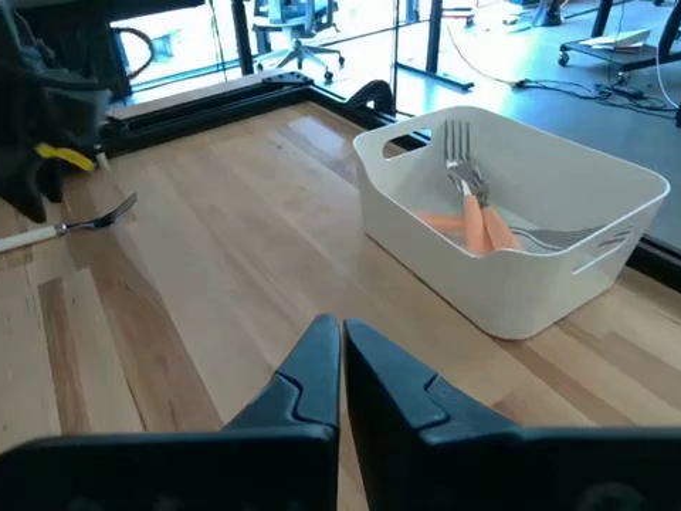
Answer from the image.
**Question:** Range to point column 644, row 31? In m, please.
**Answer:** 3.13 m

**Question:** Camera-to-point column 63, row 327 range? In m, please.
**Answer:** 0.34 m

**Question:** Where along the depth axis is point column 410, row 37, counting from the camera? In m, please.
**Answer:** 3.59 m

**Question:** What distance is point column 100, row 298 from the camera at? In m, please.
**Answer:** 0.36 m

